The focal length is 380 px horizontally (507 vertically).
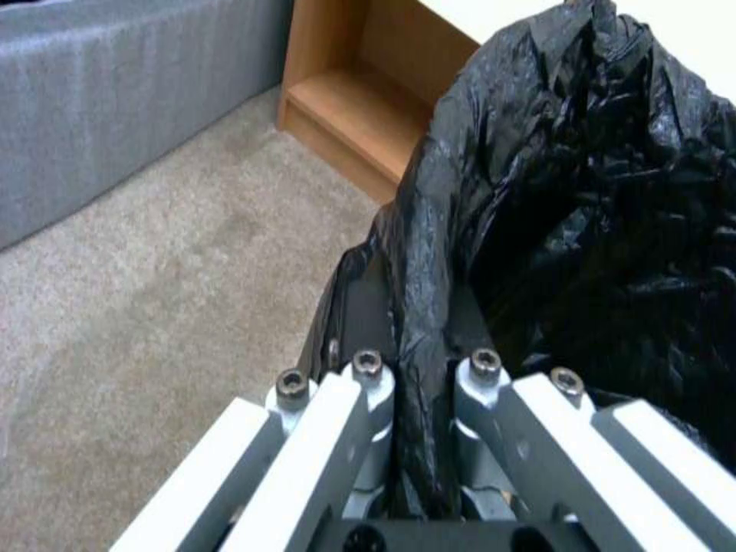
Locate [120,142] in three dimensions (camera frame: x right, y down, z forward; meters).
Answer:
(-0.325, -0.131, 0.492)

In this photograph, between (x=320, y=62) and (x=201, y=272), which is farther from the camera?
(x=320, y=62)

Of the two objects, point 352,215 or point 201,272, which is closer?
point 201,272

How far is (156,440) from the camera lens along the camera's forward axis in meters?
0.376

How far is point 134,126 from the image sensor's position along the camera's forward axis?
1.646 feet

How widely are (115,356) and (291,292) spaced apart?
21.8cm

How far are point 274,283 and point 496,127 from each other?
0.438 m

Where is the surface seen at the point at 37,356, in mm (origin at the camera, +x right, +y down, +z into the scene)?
(-335, 62, 378)

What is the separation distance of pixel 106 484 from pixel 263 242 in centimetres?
30.2

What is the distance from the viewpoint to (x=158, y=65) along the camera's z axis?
0.497 meters

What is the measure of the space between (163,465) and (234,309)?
0.165 meters

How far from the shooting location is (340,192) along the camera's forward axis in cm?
69.8

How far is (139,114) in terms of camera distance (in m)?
0.501

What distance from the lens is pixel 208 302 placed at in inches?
18.93

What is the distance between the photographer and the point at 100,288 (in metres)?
0.440

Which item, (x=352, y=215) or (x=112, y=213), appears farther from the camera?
(x=352, y=215)

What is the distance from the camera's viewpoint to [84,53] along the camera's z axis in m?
0.402
